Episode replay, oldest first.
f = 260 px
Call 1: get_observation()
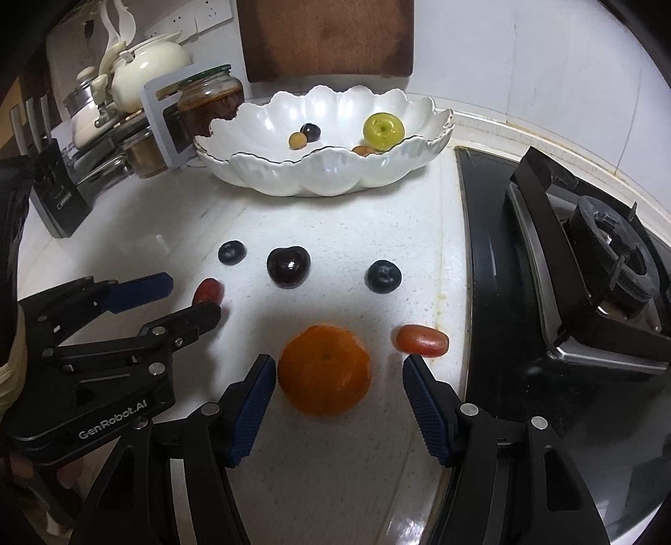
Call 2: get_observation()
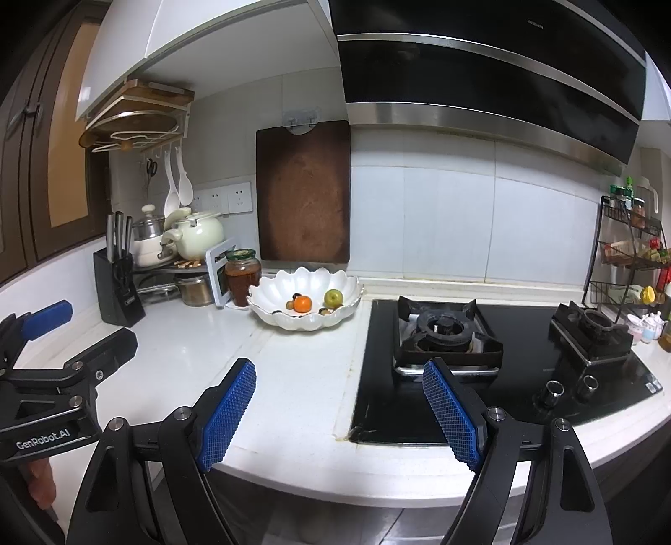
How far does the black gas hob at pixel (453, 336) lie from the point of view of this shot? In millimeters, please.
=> 443 mm.
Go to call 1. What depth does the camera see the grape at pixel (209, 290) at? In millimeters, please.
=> 161 mm.
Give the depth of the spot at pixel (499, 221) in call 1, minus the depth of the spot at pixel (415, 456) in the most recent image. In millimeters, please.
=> -77 mm.
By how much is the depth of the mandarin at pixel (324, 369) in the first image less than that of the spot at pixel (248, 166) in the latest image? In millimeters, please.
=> 572 mm.
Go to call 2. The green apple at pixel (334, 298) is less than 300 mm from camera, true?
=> No.
